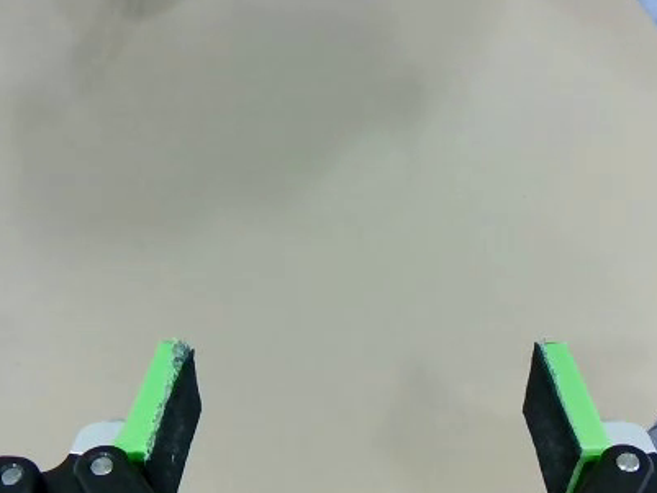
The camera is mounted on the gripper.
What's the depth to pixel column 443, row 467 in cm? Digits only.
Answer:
34.4
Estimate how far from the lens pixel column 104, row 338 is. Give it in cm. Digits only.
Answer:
33.5
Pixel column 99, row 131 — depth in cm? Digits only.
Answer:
35.6
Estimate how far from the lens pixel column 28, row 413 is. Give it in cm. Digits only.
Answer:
32.1
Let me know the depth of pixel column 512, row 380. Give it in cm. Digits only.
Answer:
35.8
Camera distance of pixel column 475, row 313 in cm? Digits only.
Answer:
36.3
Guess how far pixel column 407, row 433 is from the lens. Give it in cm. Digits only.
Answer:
34.5
